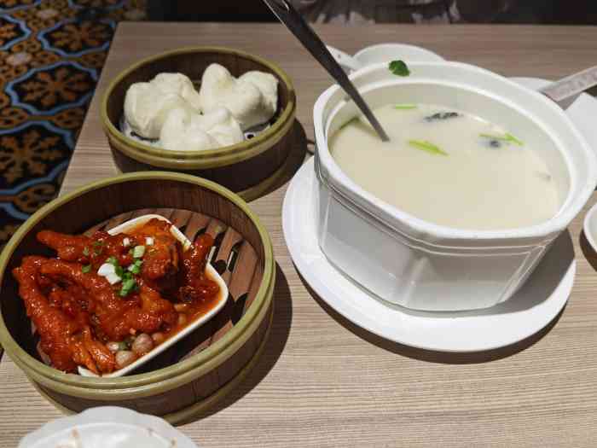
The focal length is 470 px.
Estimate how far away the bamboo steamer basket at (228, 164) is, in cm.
44.9
